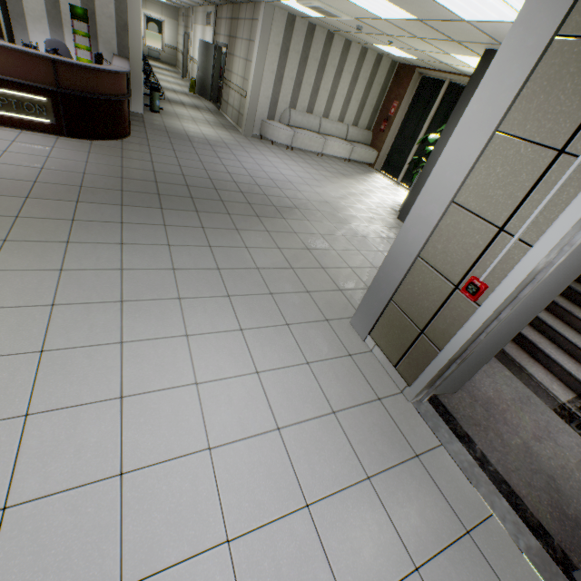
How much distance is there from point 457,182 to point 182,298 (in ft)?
8.54

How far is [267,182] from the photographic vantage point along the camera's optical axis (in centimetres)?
652

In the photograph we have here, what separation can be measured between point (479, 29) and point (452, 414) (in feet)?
18.0

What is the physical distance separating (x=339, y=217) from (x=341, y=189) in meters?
2.15

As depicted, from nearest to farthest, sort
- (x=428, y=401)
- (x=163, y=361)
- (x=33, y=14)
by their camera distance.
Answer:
(x=163, y=361), (x=428, y=401), (x=33, y=14)

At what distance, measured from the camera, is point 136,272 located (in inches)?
119

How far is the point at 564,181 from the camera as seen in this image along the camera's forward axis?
1.64 meters

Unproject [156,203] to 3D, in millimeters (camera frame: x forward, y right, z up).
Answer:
(4312, -1988, 1287)

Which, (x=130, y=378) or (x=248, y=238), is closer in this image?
(x=130, y=378)

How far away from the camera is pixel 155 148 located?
6.23m

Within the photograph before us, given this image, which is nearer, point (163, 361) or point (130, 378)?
point (130, 378)

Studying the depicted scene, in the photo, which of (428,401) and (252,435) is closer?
(252,435)

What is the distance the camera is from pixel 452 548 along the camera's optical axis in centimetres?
183

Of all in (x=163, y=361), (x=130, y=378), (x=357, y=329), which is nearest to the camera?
(x=130, y=378)

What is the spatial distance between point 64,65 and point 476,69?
7115mm

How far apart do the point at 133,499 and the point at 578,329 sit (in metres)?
4.88

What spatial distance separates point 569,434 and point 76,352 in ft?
15.0

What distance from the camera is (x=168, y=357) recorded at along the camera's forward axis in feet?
7.72

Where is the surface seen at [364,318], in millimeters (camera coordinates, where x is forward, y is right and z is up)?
(3121, 795, -297)

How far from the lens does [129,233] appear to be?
3.54 meters

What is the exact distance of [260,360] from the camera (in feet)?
8.45

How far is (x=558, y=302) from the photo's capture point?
12.2 feet

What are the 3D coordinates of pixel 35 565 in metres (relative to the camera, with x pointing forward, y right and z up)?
(1.33, -1.16, -1.25)
